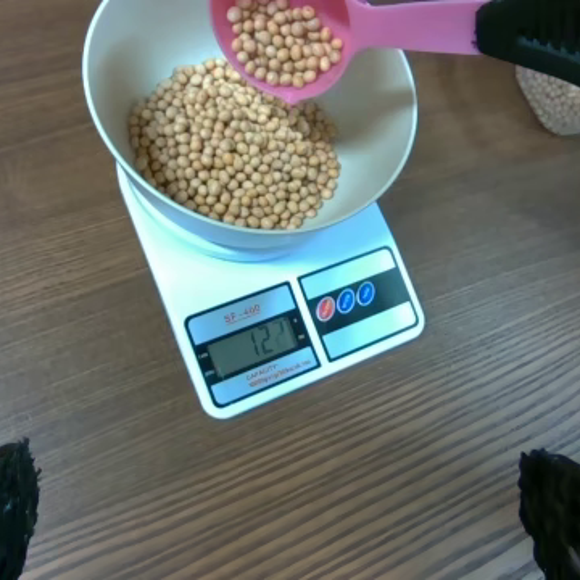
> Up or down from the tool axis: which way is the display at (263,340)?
down
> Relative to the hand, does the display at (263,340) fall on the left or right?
left
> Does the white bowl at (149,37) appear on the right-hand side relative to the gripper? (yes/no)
no
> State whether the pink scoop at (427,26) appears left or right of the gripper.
right
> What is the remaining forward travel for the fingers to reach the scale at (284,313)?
around 21 centimetres
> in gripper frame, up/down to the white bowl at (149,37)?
up 7 centimetres
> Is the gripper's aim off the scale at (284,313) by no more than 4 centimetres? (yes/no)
no
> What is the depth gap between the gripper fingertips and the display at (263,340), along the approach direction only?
around 20 centimetres
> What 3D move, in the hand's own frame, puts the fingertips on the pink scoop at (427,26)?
right 5 centimetres; up 8 centimetres; forward 16 centimetres
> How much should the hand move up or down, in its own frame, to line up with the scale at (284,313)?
down 8 centimetres
